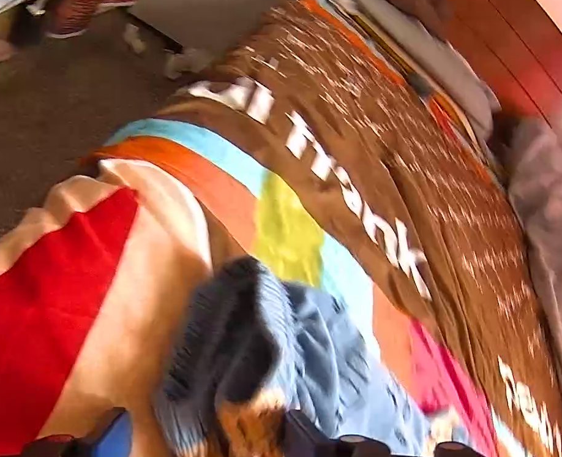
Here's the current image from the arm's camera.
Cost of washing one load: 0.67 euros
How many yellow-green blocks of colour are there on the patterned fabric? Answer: There is one yellow-green block.
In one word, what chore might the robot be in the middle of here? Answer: Laundry
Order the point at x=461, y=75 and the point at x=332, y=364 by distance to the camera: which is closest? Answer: point at x=332, y=364
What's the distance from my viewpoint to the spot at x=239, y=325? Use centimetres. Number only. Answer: 16.0
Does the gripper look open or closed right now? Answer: The gripper looks open, with its tips apart at the bottom of the view.
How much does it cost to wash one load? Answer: 0.67 euros
